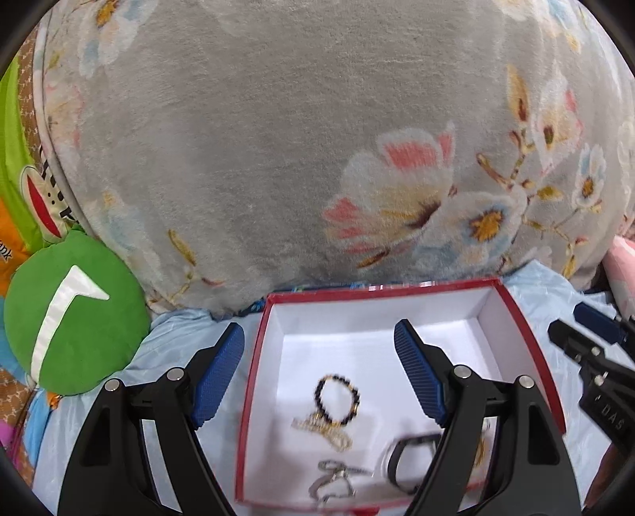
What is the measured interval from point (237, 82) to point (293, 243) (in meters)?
0.223

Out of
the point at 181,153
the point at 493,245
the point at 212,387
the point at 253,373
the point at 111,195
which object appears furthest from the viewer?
the point at 493,245

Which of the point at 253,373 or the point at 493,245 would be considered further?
the point at 493,245

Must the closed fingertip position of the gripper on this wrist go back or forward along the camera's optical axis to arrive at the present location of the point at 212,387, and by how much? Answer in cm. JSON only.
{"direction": "back", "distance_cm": 5.6}

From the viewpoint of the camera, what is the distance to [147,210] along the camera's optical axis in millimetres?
289

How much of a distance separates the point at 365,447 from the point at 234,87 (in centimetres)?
41.8

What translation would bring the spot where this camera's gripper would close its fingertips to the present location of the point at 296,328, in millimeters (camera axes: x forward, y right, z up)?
(211, -30, -67)

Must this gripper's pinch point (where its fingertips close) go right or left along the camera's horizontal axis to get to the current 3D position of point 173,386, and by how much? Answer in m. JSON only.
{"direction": "left", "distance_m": 0.047}

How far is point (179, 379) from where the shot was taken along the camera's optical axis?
0.066 metres

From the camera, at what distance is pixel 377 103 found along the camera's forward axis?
0.214 m

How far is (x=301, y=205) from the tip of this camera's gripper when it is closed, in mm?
198

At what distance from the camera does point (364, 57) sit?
0.180 meters

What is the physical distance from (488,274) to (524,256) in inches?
3.85

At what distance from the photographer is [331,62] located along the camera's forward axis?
0.608ft

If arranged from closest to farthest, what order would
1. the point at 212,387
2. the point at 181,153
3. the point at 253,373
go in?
1. the point at 212,387
2. the point at 253,373
3. the point at 181,153

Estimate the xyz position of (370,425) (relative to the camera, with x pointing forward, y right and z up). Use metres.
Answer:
(0.235, 0.062, -0.198)

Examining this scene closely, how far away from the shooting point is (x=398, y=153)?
25.3 centimetres

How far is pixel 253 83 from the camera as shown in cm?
19.9

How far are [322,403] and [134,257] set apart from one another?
391mm

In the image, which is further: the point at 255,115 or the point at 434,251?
the point at 434,251

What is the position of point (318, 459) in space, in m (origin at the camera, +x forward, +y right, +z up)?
(0.206, 0.001, -0.227)

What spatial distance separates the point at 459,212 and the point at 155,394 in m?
0.384

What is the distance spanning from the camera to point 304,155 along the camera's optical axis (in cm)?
25.6

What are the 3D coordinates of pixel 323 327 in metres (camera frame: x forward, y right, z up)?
(0.339, 0.009, -0.100)

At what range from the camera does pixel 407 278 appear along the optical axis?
410 millimetres

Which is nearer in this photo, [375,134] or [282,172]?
[375,134]

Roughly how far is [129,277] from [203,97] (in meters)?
0.369
